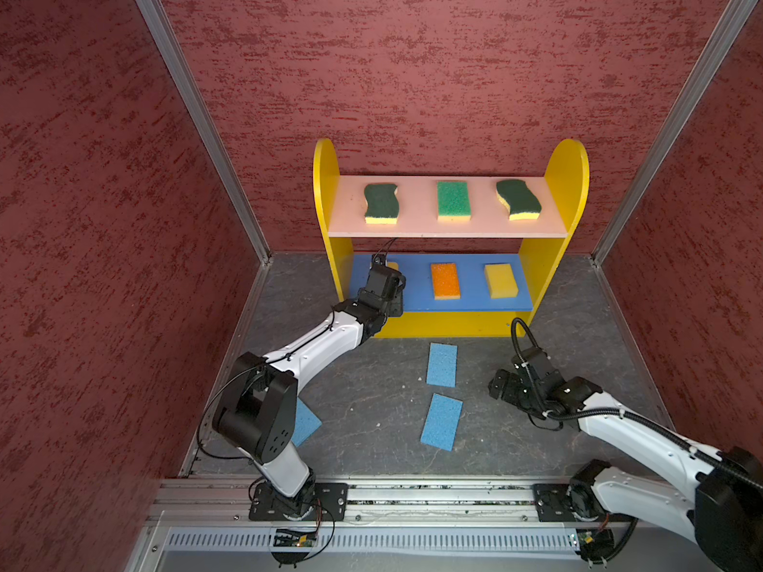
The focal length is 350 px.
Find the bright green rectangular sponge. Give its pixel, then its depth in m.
(453, 205), 0.732 m
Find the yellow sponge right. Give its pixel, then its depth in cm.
(502, 283), 94.1 cm
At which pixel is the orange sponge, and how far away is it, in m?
(445, 278), 0.959 m
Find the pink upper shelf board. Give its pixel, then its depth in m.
(417, 196), 0.777 m
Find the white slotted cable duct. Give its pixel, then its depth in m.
(176, 539), 0.725 m
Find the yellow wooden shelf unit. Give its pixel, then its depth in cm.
(326, 165), 64.0 cm
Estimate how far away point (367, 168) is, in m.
1.00
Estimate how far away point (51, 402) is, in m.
0.54
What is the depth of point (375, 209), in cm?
72.0
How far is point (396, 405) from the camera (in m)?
0.90
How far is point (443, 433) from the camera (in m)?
0.84
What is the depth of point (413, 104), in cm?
86.2
